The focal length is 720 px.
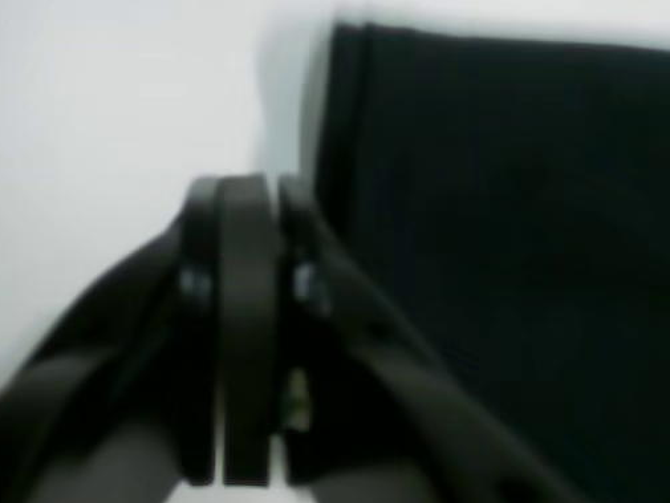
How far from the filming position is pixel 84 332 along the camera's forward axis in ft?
0.267

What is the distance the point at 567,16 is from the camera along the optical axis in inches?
9.66

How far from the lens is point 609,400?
0.244m

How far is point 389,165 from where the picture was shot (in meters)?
0.242

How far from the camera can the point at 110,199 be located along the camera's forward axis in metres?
0.237

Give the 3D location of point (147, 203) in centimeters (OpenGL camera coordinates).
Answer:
(-6.4, 1.6, -23.8)

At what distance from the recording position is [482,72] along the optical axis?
24.3 centimetres

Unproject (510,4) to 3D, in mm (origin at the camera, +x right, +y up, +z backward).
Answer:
(56, 82, -245)

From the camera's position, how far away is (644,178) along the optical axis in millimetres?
246

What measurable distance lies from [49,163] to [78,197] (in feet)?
0.051

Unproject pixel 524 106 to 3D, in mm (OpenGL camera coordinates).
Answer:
(60, 47, -244)

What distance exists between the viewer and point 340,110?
9.49 inches

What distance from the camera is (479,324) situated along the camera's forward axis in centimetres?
24.3

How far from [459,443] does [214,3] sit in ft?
0.679

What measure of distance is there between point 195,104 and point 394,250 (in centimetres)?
8.3

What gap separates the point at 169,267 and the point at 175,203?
0.149 m

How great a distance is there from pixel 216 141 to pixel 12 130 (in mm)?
71

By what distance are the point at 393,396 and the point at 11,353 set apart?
0.197 meters
